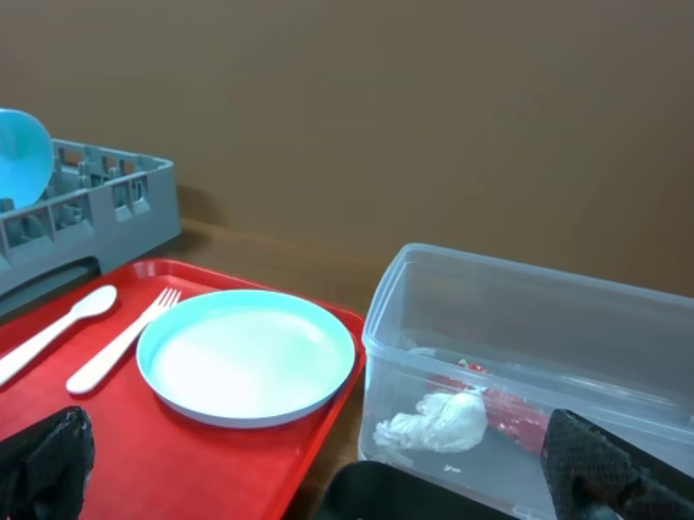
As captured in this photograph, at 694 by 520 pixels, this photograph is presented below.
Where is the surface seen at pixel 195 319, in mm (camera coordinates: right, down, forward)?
(-146, 58, 444)

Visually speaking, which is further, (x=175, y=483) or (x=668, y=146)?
(x=668, y=146)

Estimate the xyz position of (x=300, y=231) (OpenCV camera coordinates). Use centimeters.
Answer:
(-6.7, -4.0, 65.7)

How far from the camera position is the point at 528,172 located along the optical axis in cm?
53.8

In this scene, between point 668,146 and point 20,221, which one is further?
point 668,146

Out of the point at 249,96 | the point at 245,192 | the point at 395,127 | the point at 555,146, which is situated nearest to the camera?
the point at 555,146

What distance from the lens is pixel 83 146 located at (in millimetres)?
655

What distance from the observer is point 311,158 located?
60.9cm

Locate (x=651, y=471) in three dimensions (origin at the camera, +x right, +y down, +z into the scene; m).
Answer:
(0.044, 0.031, 0.071)

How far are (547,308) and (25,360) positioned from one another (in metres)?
0.44

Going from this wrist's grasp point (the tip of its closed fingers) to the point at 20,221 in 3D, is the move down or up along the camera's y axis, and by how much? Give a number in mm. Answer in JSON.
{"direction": "up", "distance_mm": 71}

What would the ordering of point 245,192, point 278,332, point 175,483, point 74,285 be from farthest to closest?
point 245,192 > point 74,285 > point 278,332 > point 175,483

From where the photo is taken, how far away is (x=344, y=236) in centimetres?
63.9

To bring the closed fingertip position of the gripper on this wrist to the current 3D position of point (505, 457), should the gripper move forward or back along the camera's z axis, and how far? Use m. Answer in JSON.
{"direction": "forward", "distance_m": 0.189}

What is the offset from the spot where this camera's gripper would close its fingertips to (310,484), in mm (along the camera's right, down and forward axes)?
(-18, 111, 208)

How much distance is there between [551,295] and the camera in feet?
1.34

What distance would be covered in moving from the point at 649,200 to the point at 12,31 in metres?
0.89

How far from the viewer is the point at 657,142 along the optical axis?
49.0 centimetres

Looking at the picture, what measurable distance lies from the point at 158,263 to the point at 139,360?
19.3 centimetres

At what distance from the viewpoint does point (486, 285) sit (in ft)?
1.37

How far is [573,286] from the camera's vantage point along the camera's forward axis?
40.2 centimetres

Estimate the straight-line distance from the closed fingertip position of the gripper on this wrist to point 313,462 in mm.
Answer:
247

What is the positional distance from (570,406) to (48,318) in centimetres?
42.7

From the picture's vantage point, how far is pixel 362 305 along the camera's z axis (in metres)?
0.52

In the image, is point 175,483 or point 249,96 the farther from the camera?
point 249,96

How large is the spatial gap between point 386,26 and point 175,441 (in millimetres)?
465

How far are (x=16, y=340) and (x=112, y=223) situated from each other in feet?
0.58
